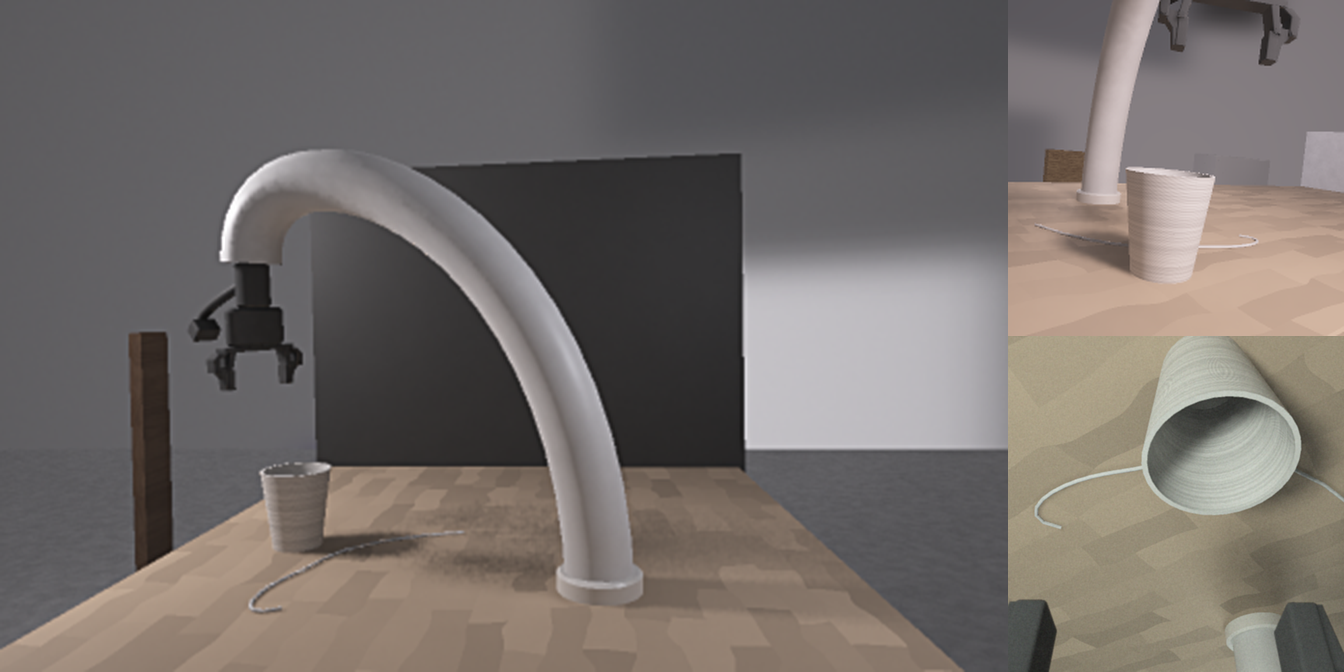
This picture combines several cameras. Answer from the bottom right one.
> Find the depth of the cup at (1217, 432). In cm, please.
Close to 29.3 cm.
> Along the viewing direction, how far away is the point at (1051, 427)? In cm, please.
Roughly 31.9 cm.
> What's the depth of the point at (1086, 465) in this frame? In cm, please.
That's 34.8 cm.
